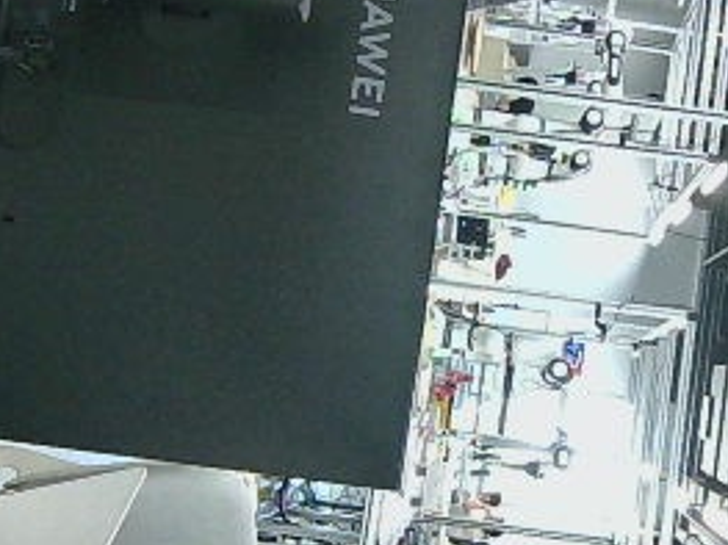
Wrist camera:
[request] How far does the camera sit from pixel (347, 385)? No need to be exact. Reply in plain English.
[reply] It's about 74 cm away.
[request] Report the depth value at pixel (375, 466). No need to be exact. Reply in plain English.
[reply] Maybe 74 cm.
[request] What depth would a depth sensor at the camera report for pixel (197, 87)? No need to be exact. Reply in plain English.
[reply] Looks like 76 cm.
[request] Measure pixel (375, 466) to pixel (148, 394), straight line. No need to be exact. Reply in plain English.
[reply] I'd say 14 cm.
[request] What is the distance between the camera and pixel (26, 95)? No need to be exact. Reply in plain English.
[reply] Looks like 78 cm.
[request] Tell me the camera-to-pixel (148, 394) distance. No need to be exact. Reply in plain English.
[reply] 76 cm or so.
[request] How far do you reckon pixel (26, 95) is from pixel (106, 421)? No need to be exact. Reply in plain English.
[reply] The distance is about 19 cm.
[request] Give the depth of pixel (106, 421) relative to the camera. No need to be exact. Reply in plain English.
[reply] Maybe 77 cm.
